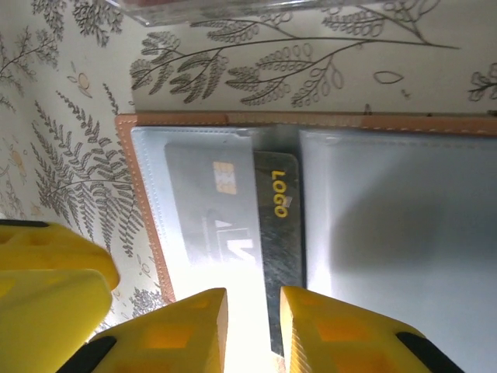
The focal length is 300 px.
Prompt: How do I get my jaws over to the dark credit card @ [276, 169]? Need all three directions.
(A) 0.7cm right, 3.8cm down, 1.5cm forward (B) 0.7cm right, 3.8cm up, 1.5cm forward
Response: (B) 0.7cm right, 3.8cm up, 1.5cm forward

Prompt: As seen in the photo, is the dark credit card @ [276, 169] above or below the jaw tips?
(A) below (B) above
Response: (B) above

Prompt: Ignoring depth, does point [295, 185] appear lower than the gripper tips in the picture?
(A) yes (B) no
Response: (B) no

